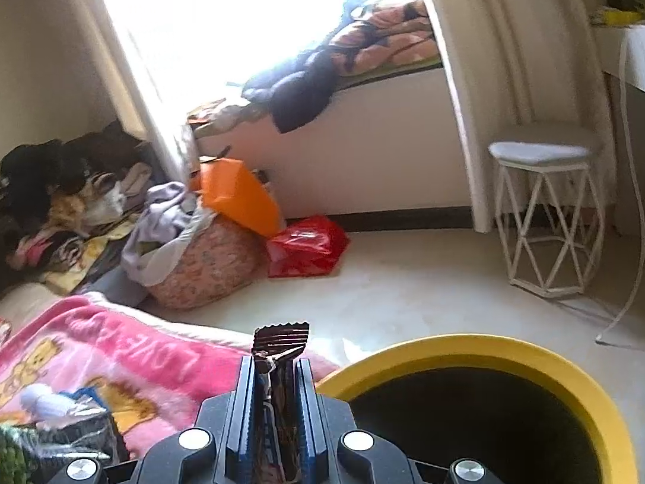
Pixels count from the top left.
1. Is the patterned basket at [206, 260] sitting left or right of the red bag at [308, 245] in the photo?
Left
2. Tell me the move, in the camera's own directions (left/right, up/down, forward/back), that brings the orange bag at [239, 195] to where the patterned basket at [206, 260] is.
13.5 centimeters to the left, 27.6 centimeters down and 0.5 centimeters back
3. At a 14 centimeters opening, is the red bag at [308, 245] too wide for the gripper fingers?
Yes
